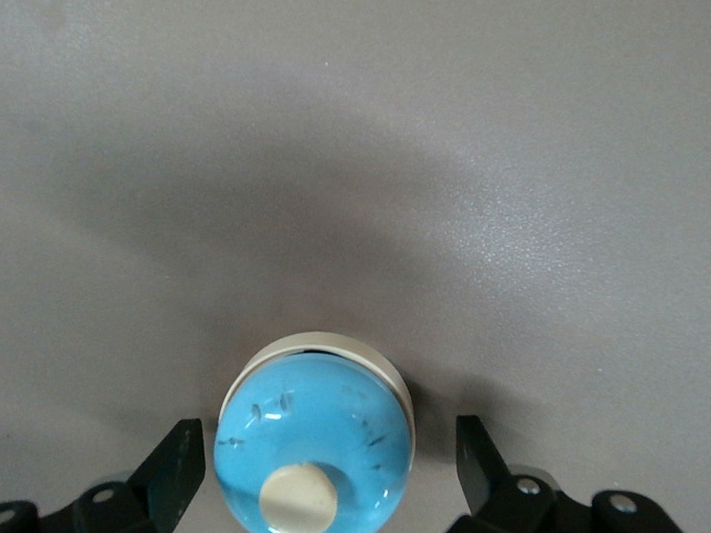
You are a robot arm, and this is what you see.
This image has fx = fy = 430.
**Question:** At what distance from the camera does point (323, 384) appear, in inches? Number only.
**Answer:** 4.7

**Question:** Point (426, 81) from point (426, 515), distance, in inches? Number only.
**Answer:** 5.7

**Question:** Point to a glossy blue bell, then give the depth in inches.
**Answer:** (314, 433), 4.4 inches

